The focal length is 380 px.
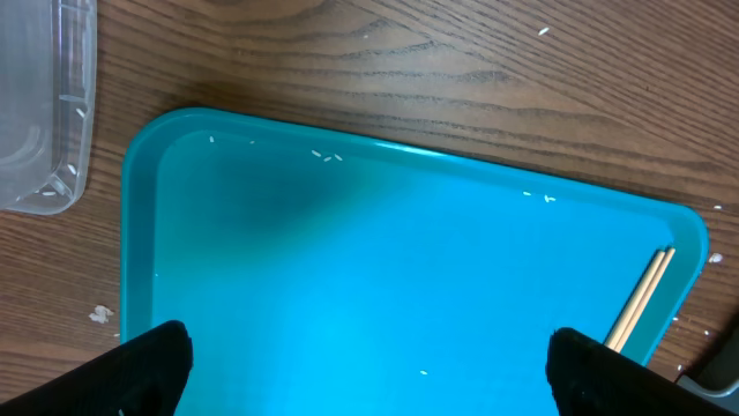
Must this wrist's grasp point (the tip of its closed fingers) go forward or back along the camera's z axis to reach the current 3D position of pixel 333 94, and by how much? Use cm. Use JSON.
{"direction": "forward", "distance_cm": 13.3}

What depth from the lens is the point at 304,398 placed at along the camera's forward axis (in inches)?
12.11

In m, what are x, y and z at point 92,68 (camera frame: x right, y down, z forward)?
(-0.156, -0.079, 0.209)

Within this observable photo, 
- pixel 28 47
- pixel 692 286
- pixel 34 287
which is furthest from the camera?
pixel 692 286

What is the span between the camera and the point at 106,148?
22.6 cm

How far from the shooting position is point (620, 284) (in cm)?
30.0

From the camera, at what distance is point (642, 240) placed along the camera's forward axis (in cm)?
28.8

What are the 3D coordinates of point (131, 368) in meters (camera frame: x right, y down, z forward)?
(-0.047, 0.031, 0.072)

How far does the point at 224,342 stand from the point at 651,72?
0.352 meters

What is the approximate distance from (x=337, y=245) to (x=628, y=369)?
206 millimetres

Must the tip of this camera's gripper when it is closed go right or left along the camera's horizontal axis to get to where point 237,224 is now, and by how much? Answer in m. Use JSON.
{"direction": "left", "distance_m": 0.088}

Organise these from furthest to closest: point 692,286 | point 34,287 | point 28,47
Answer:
1. point 692,286
2. point 34,287
3. point 28,47

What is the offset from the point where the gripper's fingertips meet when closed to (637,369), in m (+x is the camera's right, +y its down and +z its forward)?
(0.051, -0.004, -0.026)

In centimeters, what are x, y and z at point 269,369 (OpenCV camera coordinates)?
(-8.0, 12.6, 29.4)

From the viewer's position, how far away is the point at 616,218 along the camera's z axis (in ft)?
0.912

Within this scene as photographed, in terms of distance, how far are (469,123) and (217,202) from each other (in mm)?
171

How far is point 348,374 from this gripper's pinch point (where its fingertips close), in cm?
23.2

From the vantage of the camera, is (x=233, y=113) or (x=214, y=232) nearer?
(x=233, y=113)

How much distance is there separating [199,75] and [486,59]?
173mm

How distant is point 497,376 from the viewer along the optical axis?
32.0cm

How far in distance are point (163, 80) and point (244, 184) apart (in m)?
0.075

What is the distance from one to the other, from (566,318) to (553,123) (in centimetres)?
16.2

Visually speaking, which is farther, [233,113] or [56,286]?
[56,286]

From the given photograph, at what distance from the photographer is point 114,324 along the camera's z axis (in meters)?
0.268

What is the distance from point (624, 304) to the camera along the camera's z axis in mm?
308

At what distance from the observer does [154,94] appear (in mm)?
218

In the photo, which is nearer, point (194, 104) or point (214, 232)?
point (194, 104)
